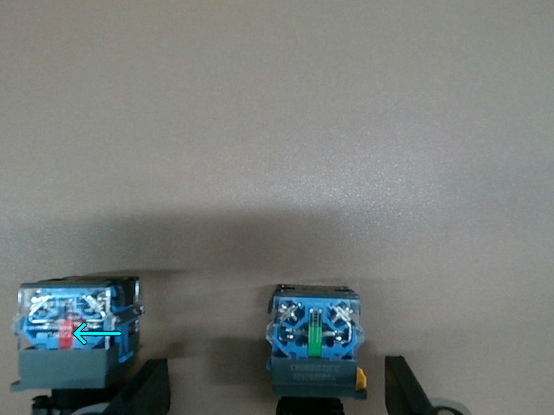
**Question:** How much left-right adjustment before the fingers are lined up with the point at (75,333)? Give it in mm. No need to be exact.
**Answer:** 75 millimetres left

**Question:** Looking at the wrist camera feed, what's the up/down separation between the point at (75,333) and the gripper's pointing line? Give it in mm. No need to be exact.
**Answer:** 23 millimetres up

